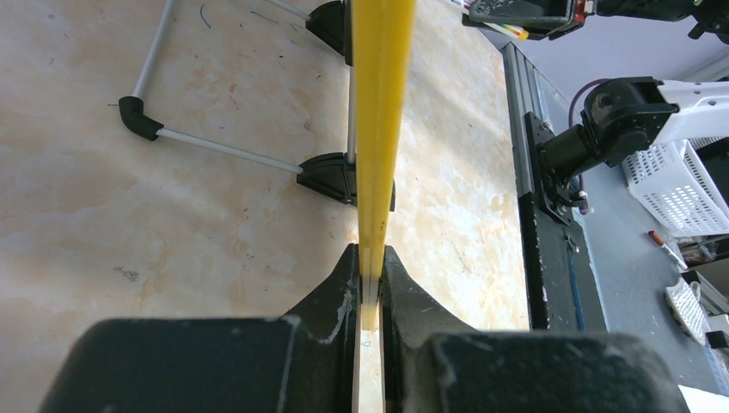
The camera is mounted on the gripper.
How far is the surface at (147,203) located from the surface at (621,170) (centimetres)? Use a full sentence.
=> Between the surface at (147,203) and the surface at (621,170), the distance is 92.4cm.
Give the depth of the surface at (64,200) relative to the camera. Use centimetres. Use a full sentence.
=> By my estimate, the surface at (64,200) is 16.1cm from the camera.
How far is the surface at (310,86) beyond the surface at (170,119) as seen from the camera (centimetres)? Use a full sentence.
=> Along the optical axis, the surface at (310,86) lies beyond the surface at (170,119) by 8.6cm.
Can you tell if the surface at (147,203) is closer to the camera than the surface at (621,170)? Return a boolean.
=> True
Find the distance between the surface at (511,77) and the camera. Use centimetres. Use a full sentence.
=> Seen from the camera, the surface at (511,77) lies at a depth of 63.7cm.
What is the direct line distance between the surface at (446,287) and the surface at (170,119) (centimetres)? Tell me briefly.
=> Straight-line distance, the surface at (446,287) to the surface at (170,119): 22.5cm.
